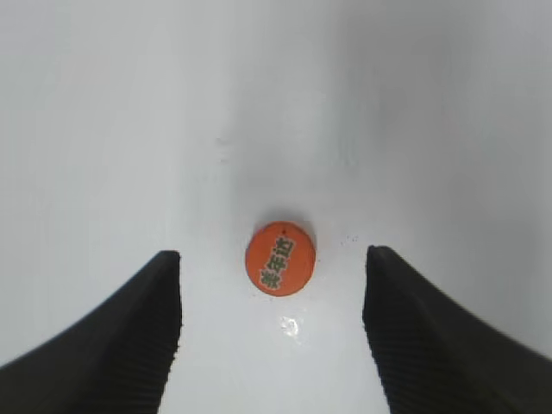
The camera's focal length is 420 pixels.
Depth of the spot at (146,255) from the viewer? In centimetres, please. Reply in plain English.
Looking through the camera, the spot at (146,255) is about 20.2cm away.
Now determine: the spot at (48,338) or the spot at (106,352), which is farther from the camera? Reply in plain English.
Checking the spot at (48,338) against the spot at (106,352), the farther from the camera turns out to be the spot at (48,338).
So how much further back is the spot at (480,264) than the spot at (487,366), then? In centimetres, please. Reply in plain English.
With the spot at (487,366) set to zero depth, the spot at (480,264) sits at 10.8cm.
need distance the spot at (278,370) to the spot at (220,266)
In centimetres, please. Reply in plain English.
The segment joining the spot at (278,370) and the spot at (220,266) has a length of 5.5cm.
